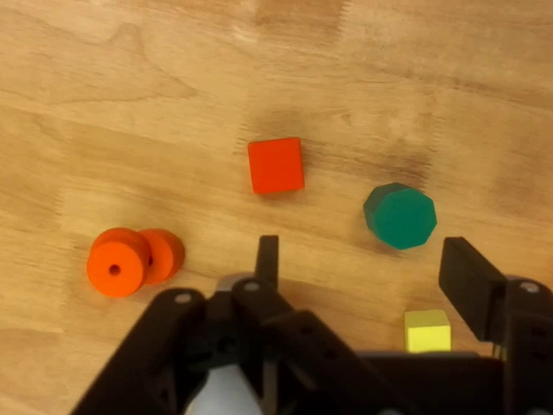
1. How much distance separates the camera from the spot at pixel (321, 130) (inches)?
~11.4 inches
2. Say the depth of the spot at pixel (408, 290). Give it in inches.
~11.9 inches
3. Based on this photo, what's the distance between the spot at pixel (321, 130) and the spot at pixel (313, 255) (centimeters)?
~8.7 centimeters
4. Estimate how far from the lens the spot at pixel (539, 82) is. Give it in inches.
~11.1 inches
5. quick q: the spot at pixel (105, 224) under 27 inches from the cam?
Yes
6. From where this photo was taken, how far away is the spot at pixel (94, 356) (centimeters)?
~31.3 centimeters
